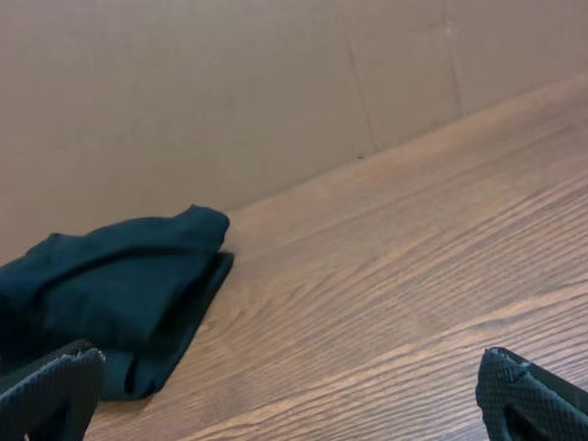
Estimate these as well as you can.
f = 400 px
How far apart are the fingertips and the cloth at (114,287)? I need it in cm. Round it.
31 centimeters.
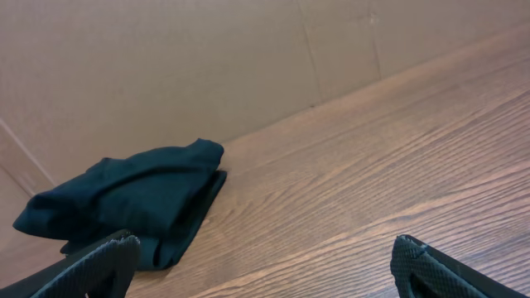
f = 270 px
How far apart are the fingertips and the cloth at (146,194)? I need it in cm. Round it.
31 centimeters.
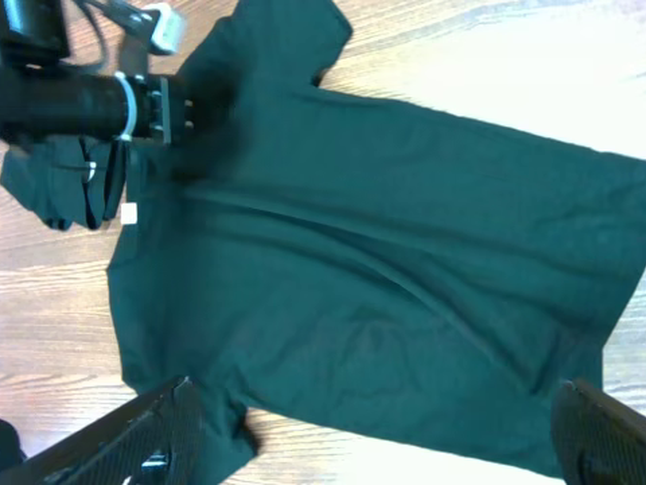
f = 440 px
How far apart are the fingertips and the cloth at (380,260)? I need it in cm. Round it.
38 centimeters.
